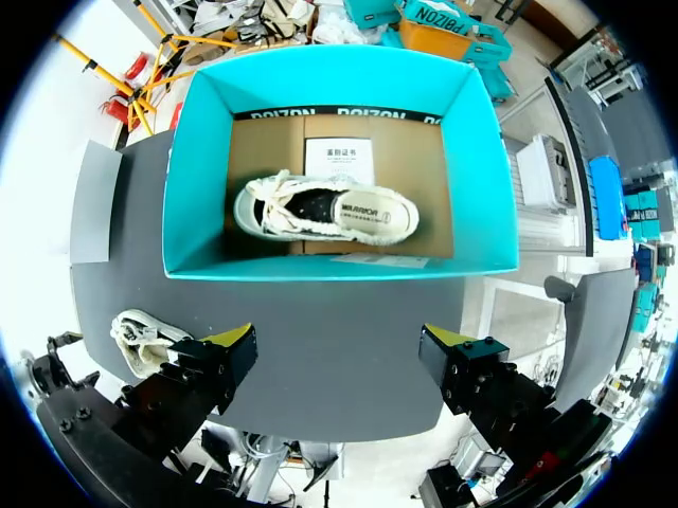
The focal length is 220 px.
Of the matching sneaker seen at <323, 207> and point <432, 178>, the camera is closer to the matching sneaker seen at <323, 207>.
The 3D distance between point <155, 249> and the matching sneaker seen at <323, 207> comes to 37.2 cm.
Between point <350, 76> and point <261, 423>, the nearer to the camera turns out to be point <350, 76>.
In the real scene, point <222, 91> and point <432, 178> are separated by 37.5 cm, point to point.
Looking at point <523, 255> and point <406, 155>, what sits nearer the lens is point <406, 155>.
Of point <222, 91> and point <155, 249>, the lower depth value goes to point <222, 91>.
